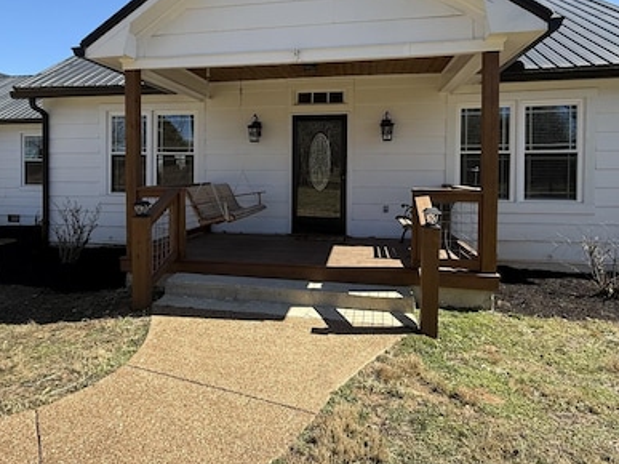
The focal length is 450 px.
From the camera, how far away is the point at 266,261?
6.36 meters

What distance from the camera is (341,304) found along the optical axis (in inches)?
223

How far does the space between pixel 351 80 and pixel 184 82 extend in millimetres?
3011

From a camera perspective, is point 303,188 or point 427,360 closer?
point 427,360

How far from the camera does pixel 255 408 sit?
340 cm

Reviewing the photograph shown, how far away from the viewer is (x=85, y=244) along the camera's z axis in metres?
8.91

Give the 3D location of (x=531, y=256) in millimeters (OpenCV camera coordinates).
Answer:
(3748, 375, 7974)

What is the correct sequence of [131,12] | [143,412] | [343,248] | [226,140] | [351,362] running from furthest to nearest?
[226,140]
[343,248]
[131,12]
[351,362]
[143,412]

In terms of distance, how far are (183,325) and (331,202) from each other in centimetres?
430

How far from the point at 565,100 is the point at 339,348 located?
5.97 m

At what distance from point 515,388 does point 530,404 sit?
0.25 meters

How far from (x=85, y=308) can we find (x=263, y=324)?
7.72 feet

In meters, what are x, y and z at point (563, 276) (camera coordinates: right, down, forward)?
(4.09, 0.66, 7.67)

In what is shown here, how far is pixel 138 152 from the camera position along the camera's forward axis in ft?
19.9

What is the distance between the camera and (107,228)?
955 cm

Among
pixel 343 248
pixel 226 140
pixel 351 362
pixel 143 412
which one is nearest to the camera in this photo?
pixel 143 412

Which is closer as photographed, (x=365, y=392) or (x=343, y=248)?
(x=365, y=392)

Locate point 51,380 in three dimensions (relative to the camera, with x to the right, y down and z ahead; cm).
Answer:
(-209, 118, 371)

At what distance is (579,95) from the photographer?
294 inches

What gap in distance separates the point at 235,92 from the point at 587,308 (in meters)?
6.70

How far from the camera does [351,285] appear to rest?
591cm

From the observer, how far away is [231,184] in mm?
8819

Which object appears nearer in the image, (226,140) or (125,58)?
(125,58)
